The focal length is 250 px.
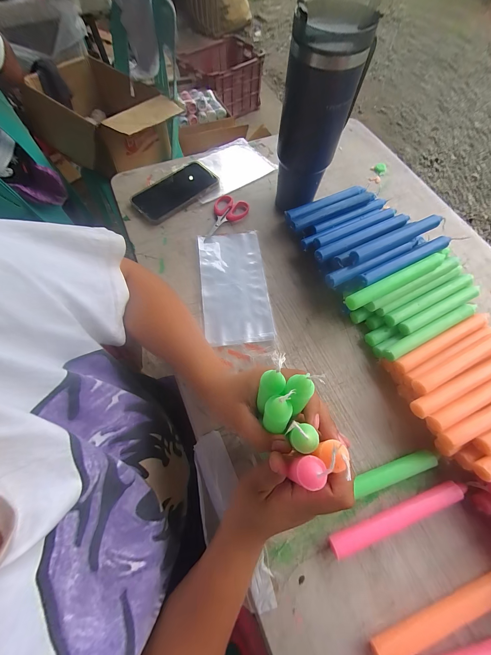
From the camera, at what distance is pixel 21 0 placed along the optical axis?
30.65 inches

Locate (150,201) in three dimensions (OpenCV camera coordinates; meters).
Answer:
(-0.171, -0.229, 0.450)

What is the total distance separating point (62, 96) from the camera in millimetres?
837

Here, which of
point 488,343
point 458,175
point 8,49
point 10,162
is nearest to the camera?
point 488,343

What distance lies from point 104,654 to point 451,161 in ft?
8.015

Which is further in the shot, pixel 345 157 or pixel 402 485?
pixel 345 157

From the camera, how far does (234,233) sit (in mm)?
431

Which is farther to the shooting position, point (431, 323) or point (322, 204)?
point (322, 204)

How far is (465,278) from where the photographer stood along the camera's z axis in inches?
14.77

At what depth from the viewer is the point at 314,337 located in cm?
36.3

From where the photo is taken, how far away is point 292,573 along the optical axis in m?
0.258

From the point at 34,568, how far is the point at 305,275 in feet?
1.365

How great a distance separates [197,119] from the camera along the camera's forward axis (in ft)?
4.039

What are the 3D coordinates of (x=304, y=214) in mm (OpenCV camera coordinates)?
(94, -180, 397)

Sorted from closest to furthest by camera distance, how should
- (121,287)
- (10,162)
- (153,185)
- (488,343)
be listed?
(121,287)
(488,343)
(153,185)
(10,162)

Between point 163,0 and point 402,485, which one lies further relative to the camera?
point 163,0

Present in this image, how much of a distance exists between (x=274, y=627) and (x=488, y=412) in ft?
1.047

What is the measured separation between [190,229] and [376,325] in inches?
13.44

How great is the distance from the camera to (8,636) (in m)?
0.138

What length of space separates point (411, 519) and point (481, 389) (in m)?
0.169

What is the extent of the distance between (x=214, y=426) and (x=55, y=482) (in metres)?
0.164

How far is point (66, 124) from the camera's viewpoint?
32.27 inches

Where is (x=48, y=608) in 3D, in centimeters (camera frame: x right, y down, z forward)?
(-12.7, 18.0, 16.0)
